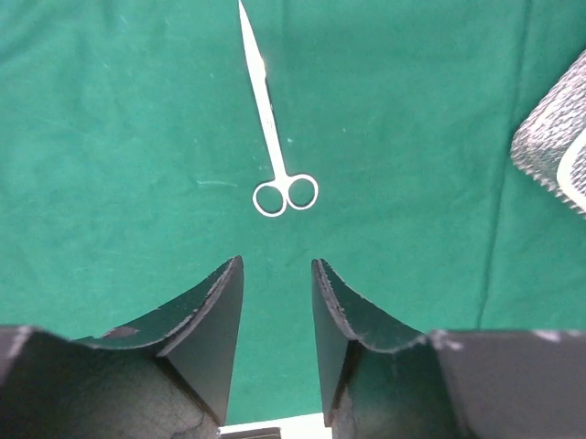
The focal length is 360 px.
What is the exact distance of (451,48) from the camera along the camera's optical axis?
263 millimetres

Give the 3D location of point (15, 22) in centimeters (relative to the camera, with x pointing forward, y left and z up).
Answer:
(23.8, 18.4, 13.5)

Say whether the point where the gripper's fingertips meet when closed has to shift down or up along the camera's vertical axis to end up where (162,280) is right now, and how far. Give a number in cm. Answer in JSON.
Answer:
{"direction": "down", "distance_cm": 3.5}

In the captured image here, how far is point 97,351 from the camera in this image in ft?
0.14

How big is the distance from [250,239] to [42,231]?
177 millimetres

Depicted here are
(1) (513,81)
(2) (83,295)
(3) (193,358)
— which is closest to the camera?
(3) (193,358)

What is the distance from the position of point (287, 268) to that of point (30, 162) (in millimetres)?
227

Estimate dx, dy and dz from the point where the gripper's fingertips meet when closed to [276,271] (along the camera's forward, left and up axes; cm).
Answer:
(18.6, 0.9, -2.7)

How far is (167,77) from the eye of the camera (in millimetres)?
259

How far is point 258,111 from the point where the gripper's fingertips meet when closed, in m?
0.16

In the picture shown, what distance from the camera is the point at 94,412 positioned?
43 mm

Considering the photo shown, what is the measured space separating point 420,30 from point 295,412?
408 mm

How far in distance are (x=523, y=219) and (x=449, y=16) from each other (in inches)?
7.55

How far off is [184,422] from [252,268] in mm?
262

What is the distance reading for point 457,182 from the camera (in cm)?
30.9

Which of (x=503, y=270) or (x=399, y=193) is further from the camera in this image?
(x=503, y=270)

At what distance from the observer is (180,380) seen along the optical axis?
2.49 inches

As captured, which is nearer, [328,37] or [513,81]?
[328,37]

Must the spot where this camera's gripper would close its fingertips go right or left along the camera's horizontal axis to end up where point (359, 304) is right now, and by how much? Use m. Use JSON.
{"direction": "right", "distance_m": 0.023}

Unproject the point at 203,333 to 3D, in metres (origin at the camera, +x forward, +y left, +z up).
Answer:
(0.079, 0.019, -0.024)

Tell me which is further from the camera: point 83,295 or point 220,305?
point 83,295

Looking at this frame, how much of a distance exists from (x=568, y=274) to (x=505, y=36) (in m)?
0.25

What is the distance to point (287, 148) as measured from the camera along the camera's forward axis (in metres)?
0.29

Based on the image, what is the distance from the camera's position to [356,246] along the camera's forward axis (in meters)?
0.33

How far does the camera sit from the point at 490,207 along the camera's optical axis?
321 millimetres

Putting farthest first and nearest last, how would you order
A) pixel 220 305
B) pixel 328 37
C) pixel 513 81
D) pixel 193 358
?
pixel 513 81
pixel 328 37
pixel 220 305
pixel 193 358

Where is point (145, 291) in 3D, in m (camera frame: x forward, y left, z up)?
(0.336, 0.137, -0.063)
